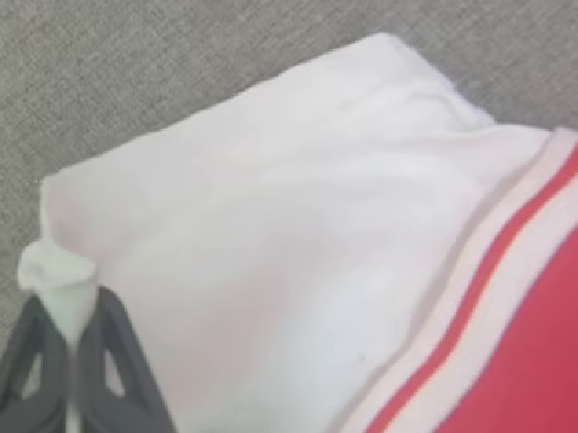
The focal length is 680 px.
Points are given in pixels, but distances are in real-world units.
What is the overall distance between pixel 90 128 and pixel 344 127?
2.50 inches

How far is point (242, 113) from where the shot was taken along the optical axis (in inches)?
6.81

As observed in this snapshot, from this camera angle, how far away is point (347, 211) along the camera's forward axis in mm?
173

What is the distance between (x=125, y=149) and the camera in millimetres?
163

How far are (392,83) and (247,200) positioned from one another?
48 millimetres

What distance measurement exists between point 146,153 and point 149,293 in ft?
0.11

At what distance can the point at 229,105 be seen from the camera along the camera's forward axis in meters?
0.17

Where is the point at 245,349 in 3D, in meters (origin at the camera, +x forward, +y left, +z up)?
(0.161, 0.010, -0.031)

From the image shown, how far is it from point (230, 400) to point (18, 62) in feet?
0.34

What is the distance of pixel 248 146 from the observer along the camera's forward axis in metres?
0.17

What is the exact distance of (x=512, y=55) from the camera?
7.65 inches

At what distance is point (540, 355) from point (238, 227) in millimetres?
76

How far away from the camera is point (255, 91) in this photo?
0.18 m

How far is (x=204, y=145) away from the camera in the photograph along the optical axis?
0.17m

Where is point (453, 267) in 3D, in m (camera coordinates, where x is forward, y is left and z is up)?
(0.173, -0.037, -0.012)

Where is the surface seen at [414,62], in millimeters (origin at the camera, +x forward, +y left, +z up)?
(186, -30, 39)

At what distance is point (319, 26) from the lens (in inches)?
7.30
